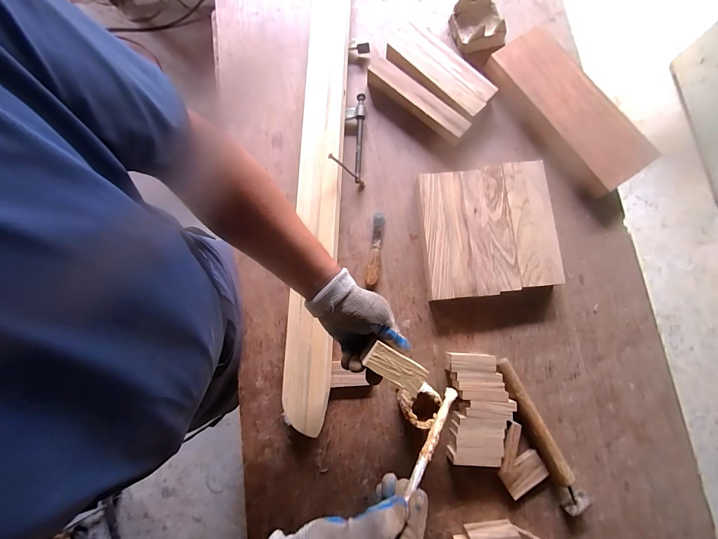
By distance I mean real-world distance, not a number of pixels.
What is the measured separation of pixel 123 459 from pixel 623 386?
0.782m

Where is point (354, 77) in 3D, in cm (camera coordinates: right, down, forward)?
(-1.2, -44.8, 72.6)

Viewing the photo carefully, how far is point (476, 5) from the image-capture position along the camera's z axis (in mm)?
716

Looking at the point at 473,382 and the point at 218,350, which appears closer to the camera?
the point at 218,350

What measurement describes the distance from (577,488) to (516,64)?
2.757ft

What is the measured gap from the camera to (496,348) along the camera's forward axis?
1.989ft

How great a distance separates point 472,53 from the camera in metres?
0.726

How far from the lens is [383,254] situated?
637 millimetres

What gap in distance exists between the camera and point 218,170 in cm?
32.7

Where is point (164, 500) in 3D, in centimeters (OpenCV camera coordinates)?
(-74.3, 88.0, 119.0)

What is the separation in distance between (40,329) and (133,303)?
0.058 metres

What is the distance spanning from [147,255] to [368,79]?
0.639 m

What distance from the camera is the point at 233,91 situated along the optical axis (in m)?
0.714

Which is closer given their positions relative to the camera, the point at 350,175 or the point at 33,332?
the point at 33,332

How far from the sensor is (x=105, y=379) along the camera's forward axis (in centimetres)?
21.2

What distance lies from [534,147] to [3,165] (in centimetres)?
78.4

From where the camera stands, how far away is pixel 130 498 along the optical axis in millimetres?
1203

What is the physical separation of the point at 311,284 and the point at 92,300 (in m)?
0.235

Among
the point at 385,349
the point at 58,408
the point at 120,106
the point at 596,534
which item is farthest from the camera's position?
the point at 596,534

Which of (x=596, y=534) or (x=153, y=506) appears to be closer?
(x=596, y=534)

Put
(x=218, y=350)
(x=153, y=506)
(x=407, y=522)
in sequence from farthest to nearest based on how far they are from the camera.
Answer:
(x=153, y=506), (x=218, y=350), (x=407, y=522)

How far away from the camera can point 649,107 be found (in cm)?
160.6

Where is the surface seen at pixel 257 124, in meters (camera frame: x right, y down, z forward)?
(-0.226, -0.323, 0.696)
